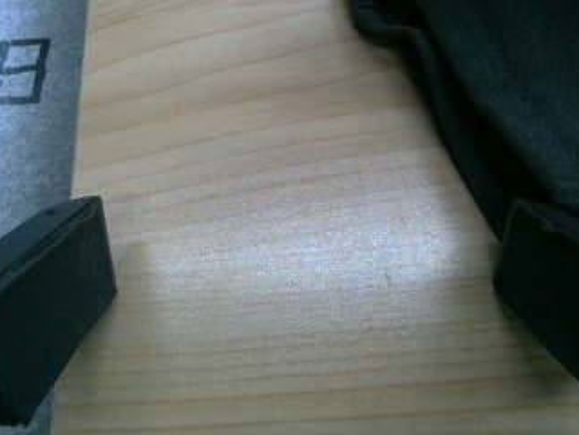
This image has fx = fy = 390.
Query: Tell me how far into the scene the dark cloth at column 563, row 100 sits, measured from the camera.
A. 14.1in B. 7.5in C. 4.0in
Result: C
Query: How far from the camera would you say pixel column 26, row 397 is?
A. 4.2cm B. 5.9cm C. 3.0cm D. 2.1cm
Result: B
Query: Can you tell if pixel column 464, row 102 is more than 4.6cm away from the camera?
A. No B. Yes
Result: B
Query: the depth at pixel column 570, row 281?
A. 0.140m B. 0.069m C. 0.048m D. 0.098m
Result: B
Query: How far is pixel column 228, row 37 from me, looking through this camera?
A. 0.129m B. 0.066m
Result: A
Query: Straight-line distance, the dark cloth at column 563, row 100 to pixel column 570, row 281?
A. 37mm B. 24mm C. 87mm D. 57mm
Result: D
